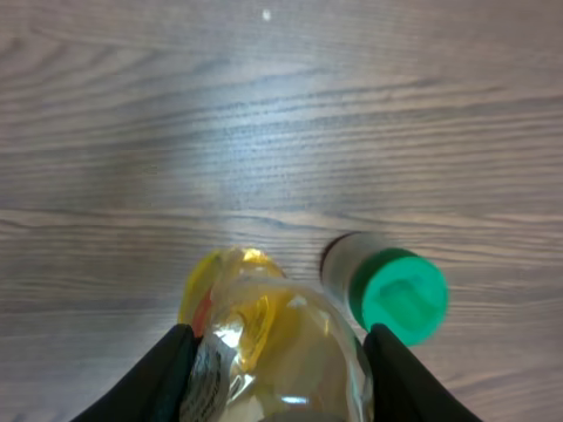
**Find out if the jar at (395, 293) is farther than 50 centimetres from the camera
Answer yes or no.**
no

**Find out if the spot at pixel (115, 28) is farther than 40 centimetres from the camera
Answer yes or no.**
no

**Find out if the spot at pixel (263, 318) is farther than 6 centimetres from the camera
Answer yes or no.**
yes

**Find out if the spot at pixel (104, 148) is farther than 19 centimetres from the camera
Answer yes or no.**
yes

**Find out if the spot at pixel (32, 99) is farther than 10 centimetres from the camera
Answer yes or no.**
yes

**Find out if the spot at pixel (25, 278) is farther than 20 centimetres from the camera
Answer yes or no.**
yes

